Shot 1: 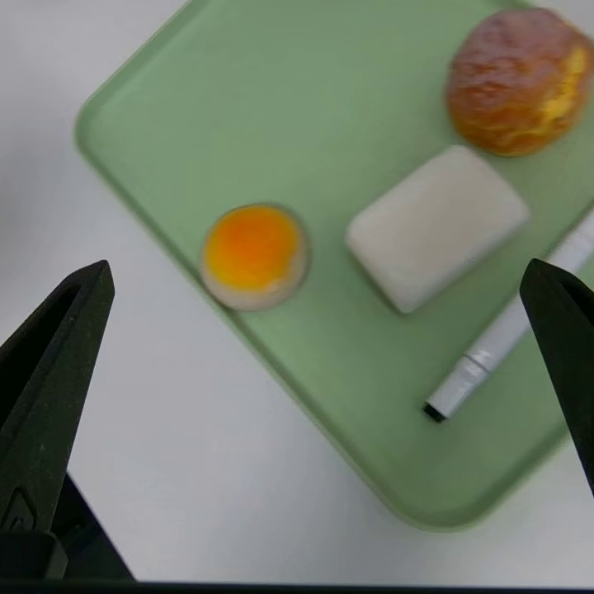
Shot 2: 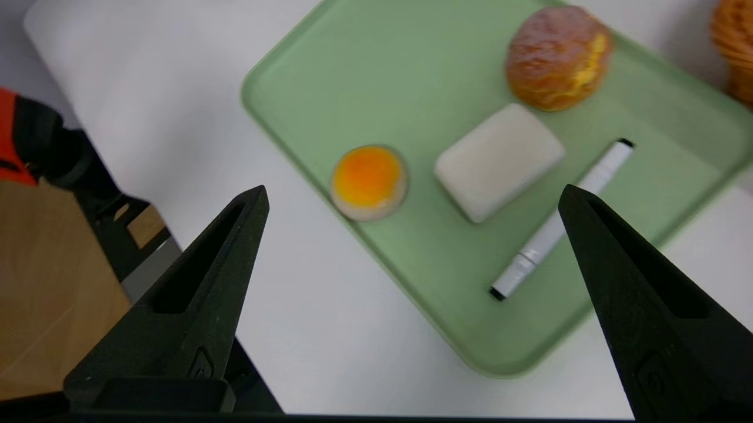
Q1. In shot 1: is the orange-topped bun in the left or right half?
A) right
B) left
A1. A

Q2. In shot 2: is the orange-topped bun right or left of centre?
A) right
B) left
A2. A

